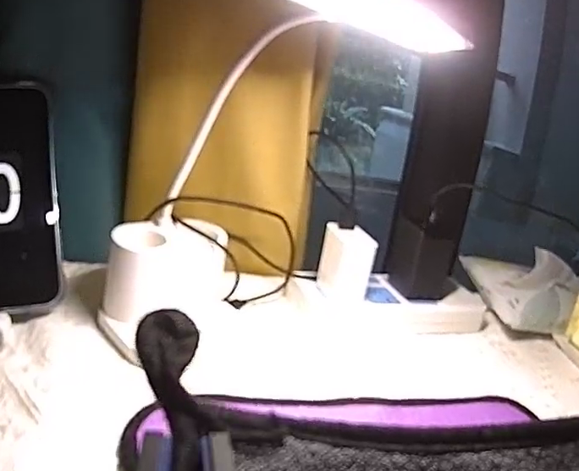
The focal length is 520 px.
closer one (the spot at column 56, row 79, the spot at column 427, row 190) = The spot at column 56, row 79.
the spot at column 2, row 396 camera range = 26.3 cm.
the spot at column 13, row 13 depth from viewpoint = 34.2 cm.
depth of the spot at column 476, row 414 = 34.7 cm.
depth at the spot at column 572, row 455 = 16.4 cm.
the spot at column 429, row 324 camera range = 46.1 cm.
